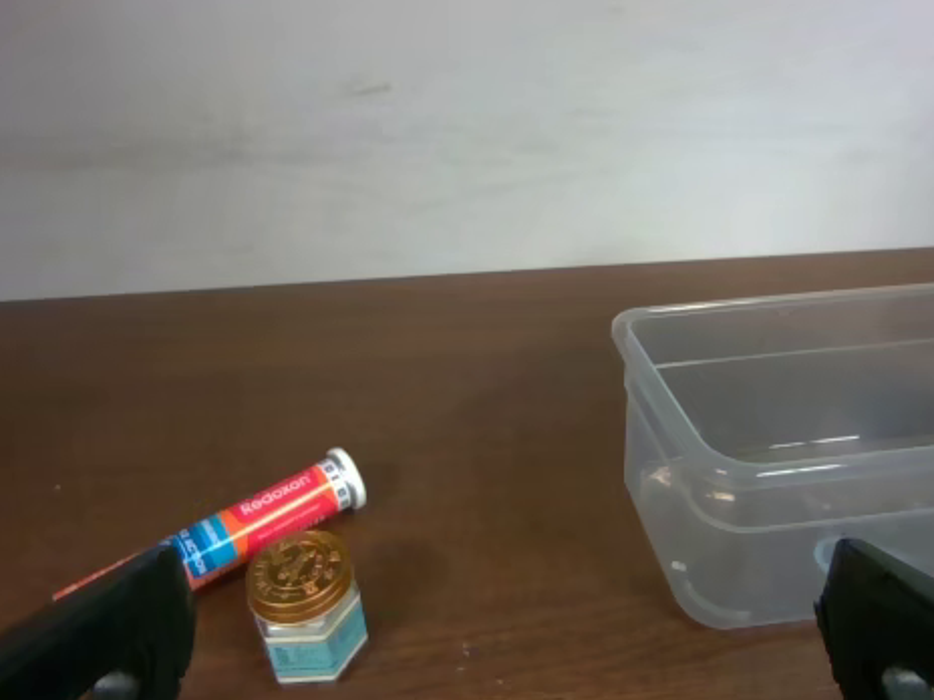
The way the container @ (830,407) must go, vertically in the frame, to land at the small gold-lidded jar is down.
Pushing the small gold-lidded jar to the container @ (830,407) moves it, in depth from the camera, farther
Answer: to be horizontally centred in the photo, the small gold-lidded jar moves right.
The gripper backs away from the container @ (830,407) by moving to the left.
